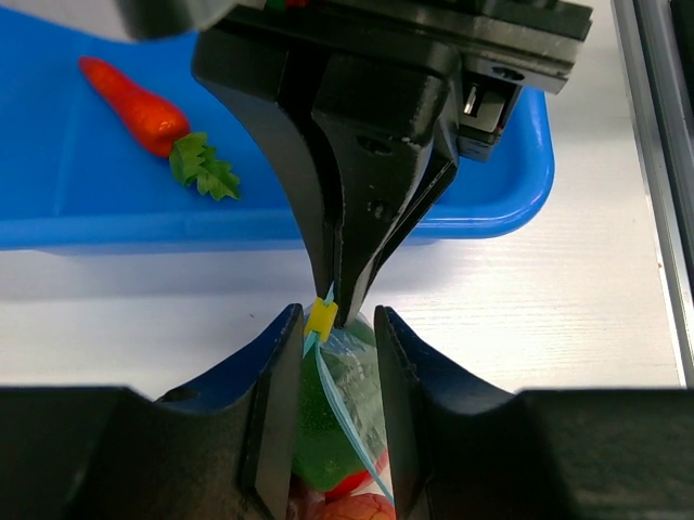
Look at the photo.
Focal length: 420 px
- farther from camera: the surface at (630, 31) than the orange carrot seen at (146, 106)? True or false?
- True
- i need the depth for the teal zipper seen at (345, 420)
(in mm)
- The depth is 164 mm.
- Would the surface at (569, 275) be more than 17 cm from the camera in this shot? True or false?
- True
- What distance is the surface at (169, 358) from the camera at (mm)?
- About 325 mm from the camera.
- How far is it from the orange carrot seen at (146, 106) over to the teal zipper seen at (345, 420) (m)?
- That's roughly 0.304 m.
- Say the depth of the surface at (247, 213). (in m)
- The surface at (247, 213) sits about 0.221 m away.
